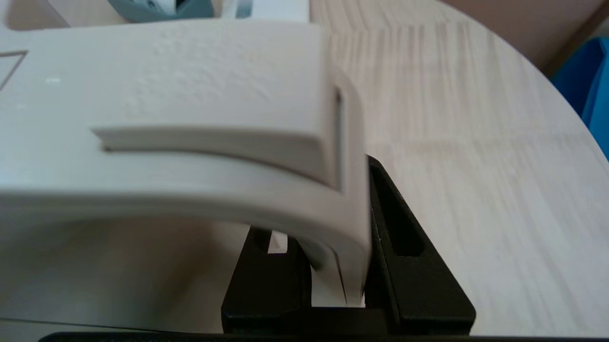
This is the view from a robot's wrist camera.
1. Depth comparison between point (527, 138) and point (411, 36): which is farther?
point (411, 36)
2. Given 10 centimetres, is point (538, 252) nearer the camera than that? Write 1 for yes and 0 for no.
0
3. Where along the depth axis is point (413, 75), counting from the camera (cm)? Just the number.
26.8
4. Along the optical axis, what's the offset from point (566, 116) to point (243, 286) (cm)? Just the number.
-15.8
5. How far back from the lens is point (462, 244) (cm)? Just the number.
21.4
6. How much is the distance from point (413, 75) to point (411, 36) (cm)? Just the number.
4.8
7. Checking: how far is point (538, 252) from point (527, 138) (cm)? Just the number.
8.6
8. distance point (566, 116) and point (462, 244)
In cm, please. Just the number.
13.1
